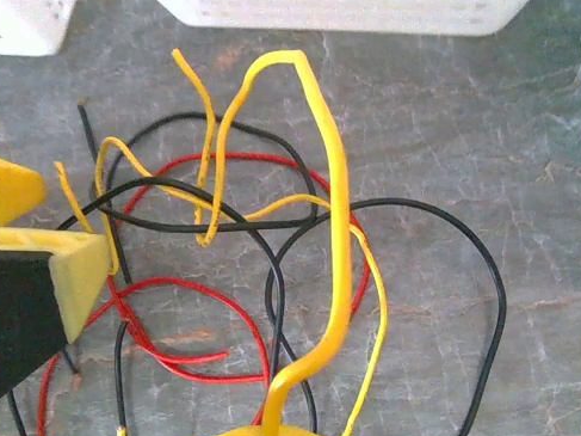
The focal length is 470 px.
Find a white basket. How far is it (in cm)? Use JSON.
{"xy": [476, 13], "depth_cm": 22.8}
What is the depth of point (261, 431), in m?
0.086
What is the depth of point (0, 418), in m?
0.256
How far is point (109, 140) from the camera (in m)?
0.280
